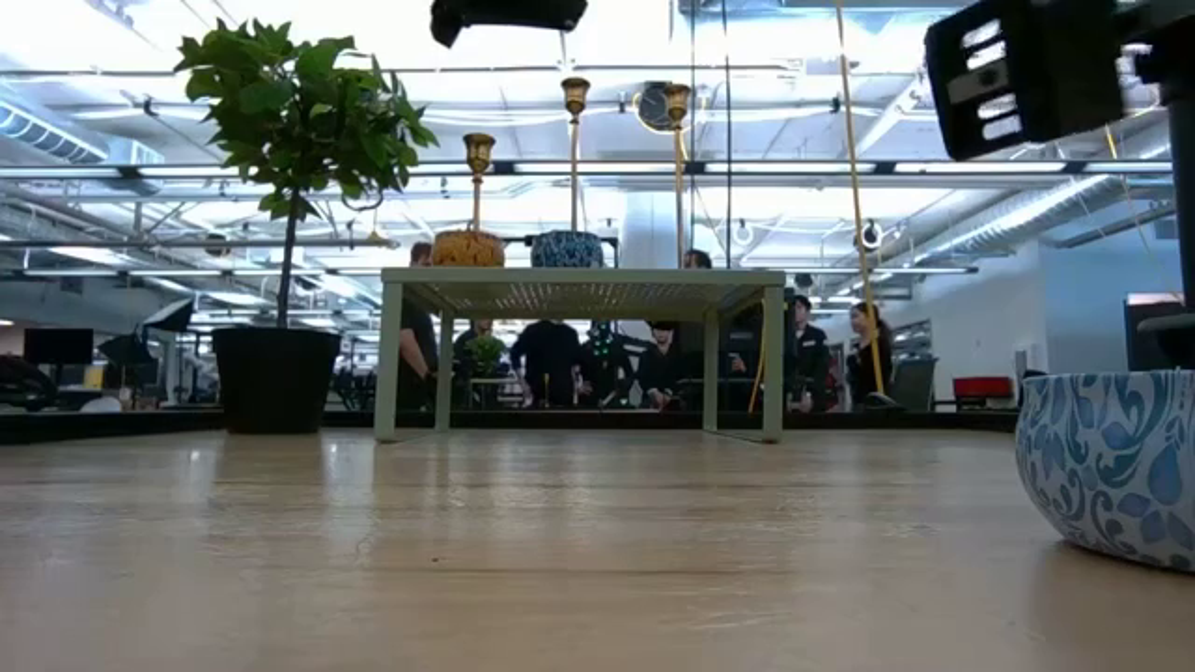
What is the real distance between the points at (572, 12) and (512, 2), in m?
0.046
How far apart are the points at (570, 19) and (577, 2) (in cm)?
2.3
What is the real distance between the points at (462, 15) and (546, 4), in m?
0.115
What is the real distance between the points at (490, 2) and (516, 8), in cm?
1.8
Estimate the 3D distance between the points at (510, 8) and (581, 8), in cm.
5.1
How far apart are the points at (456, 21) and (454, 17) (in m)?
0.003
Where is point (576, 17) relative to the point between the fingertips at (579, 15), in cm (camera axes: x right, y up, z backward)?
-0.3, 0.3, -0.8
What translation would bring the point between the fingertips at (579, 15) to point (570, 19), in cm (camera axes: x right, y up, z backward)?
-0.7, 0.1, -0.7
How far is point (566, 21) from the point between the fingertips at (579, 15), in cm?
1.1
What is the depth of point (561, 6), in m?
0.394
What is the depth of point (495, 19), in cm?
41.8
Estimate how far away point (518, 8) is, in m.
0.415
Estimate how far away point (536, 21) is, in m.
0.417
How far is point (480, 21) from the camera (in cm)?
42.3
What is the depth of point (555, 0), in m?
0.392
